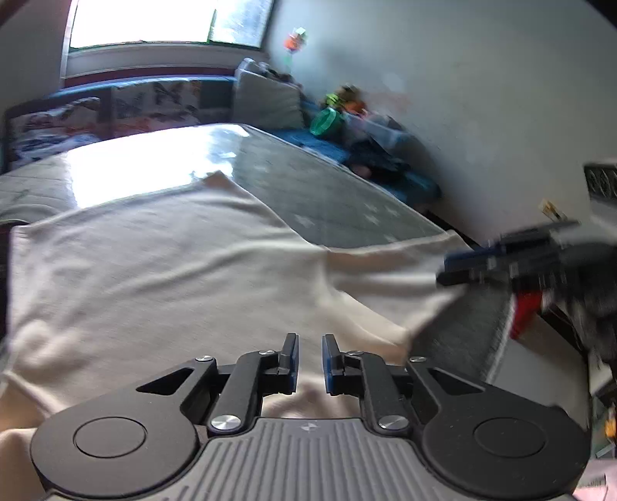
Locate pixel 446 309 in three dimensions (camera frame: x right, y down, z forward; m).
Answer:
(0.130, 0.038, 0.245)

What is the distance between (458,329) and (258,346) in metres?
0.175

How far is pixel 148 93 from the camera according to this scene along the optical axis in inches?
51.82

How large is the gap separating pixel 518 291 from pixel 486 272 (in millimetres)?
36

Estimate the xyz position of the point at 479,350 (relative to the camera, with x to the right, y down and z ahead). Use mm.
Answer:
(151, 72, 212)

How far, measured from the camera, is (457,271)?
20.5cm

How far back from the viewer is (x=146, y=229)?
237 mm

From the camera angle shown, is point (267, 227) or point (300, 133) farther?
point (300, 133)

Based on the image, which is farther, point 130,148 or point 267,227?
point 130,148

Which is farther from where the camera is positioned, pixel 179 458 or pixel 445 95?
pixel 445 95

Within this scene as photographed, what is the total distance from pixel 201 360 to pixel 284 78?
9.499ft

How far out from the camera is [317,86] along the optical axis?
2.235 metres

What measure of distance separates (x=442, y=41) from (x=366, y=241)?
209.5 cm

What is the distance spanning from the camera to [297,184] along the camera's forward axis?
39.4 centimetres

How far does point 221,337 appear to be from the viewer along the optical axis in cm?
17.0

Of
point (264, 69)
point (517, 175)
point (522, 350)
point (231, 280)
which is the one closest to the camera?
point (231, 280)

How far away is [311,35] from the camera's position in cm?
202.6

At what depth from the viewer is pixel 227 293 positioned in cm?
20.1

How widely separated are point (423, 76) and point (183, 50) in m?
2.096

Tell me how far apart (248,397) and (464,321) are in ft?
0.768

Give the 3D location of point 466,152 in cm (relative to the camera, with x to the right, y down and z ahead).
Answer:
(107.5, -79.3, 160.9)

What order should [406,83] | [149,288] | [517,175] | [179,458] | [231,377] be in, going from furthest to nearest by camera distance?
[406,83] > [517,175] > [149,288] > [231,377] > [179,458]

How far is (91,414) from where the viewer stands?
49 millimetres
